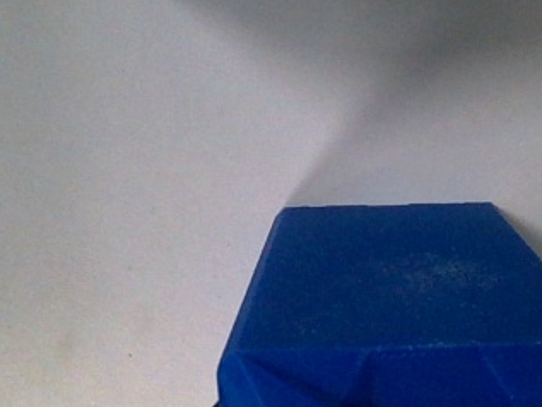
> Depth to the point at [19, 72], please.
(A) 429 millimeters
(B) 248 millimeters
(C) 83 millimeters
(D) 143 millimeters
D
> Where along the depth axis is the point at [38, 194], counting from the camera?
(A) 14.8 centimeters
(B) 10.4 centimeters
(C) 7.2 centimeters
A
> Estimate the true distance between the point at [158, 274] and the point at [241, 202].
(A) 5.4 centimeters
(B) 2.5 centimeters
B
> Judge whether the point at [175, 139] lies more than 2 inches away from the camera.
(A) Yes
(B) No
A
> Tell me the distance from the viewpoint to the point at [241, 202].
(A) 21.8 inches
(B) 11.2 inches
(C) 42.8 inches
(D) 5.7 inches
D
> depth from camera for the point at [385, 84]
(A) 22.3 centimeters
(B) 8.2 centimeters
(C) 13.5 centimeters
C
